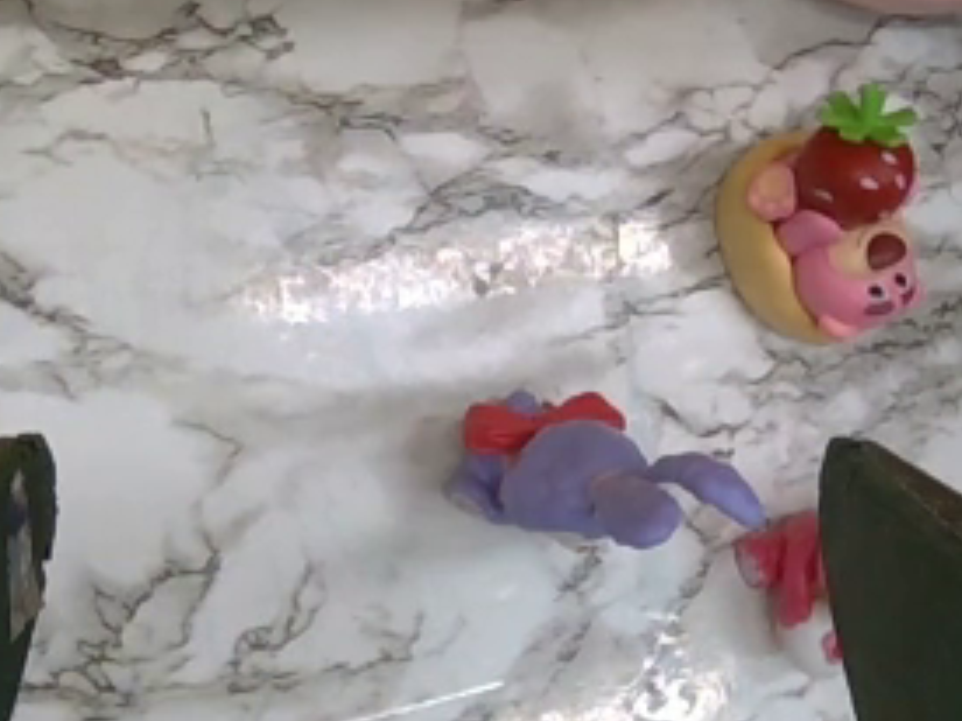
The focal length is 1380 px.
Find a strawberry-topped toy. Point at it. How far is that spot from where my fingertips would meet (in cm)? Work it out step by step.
Where the fingertips would meet: at (429, 470), depth ≈ 14.9 cm
Strawberry-topped toy: at (816, 246), depth ≈ 37.3 cm
Forward = object depth − fingertip depth = 37.3 − 14.9 = 22.4 cm
Right of the fingertips ≈ 9.6 cm
Down from the fingertips ≈ -3.2 cm
Distance = √(forward² + right² + down²) = √(22.4² + 9.6² + (-3.2)²) = 24.6 cm
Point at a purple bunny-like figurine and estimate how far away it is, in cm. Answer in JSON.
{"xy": [561, 470], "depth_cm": 31.9}
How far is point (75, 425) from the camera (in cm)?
32.5
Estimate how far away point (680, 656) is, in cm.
37.9
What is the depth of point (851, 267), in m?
0.371
